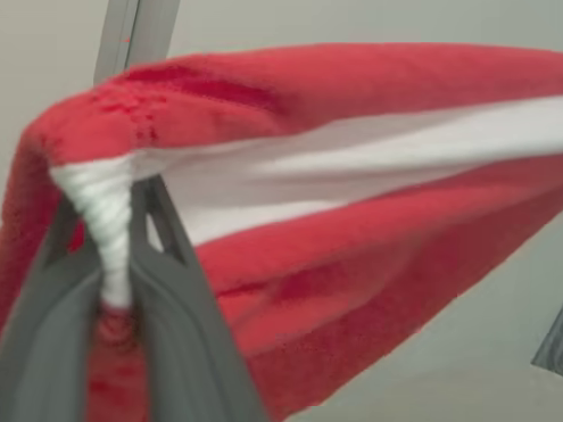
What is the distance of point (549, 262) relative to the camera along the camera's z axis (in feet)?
3.56

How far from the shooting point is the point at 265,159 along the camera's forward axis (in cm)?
12.6

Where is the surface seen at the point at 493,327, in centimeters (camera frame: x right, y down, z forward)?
(34.0, 18.9, 108.3)

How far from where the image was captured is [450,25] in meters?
0.69

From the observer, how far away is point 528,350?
3.971 feet

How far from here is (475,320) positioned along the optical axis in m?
1.03

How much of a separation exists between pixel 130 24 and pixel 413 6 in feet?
1.09

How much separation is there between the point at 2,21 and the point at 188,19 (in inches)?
6.69

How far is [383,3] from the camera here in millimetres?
621

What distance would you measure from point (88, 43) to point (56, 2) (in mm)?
45

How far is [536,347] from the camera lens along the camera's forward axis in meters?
1.23

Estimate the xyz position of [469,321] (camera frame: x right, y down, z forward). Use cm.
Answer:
(28.6, 17.2, 102.2)

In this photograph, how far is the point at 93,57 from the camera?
453 mm

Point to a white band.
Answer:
[366, 154]
